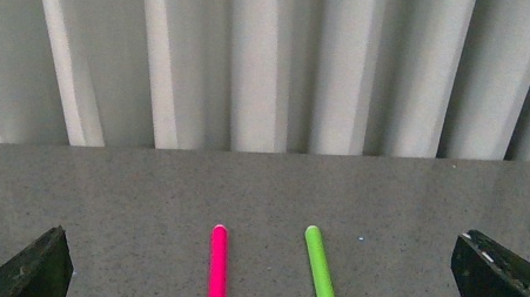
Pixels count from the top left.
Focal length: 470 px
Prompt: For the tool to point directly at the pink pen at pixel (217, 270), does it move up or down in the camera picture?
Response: down

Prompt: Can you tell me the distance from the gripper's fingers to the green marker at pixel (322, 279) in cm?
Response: 35.1 cm

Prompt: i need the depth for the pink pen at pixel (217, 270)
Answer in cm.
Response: 43.2 cm

